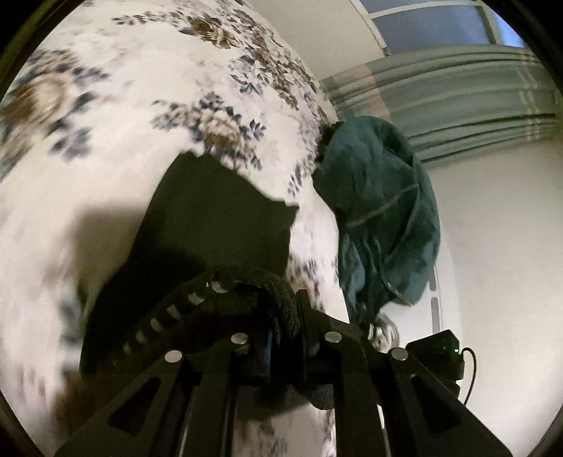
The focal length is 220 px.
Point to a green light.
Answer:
[456, 351]

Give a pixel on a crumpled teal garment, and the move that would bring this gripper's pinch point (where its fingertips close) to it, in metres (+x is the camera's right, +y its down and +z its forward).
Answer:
(380, 211), offset (0.320, -0.128, 0.521)

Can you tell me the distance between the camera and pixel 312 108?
28.62 inches

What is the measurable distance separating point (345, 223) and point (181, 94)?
56.1 cm

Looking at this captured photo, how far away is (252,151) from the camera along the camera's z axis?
15.97 inches

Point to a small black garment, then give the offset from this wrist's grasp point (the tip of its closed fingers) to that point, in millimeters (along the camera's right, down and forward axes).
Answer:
(215, 225), offset (-93, -55, 161)

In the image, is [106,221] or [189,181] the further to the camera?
[189,181]

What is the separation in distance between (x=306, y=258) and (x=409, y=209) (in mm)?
541

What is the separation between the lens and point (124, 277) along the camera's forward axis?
179mm

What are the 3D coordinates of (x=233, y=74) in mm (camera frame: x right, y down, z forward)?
(-114, -390, 394)

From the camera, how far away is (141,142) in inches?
8.45

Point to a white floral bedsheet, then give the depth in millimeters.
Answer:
(141, 88), 208 millimeters

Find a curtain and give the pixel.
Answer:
(457,88)

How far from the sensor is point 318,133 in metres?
0.696

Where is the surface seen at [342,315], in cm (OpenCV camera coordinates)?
(18.5, 23.1, 61.9)

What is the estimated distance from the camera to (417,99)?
94.5cm

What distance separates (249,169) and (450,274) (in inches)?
43.69

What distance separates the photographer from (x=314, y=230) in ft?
1.827

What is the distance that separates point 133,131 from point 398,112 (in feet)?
4.736

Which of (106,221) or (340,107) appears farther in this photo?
(340,107)

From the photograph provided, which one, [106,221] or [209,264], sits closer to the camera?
[106,221]

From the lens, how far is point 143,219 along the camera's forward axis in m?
0.210
